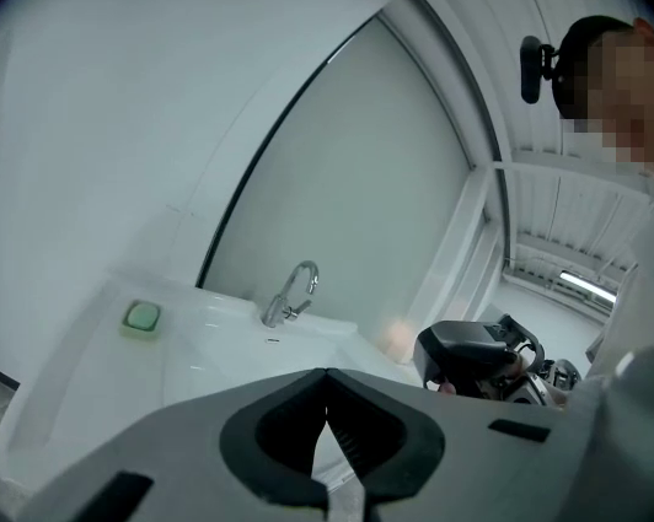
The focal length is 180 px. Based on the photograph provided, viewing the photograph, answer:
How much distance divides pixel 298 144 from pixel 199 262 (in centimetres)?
55.9

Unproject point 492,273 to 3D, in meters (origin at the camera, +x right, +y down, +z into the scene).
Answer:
(2.736, 0.142, 2.481)

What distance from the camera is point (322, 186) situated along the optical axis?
76.7cm

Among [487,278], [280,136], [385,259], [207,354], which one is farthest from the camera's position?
[487,278]

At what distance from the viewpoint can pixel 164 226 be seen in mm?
393

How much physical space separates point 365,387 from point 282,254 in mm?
710

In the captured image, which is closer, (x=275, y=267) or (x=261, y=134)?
(x=261, y=134)

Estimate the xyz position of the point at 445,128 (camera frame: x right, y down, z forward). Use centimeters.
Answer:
(90.3, -104.2, 114.4)

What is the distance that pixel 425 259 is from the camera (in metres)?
1.419

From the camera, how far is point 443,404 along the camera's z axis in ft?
0.188

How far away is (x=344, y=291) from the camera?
1.003 meters

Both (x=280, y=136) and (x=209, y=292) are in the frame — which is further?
(x=280, y=136)

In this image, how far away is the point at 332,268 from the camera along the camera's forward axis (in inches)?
35.86

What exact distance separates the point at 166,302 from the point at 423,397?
576 millimetres

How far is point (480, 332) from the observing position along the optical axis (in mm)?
122

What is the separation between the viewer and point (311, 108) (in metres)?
0.652

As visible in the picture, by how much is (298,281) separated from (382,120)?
932 millimetres
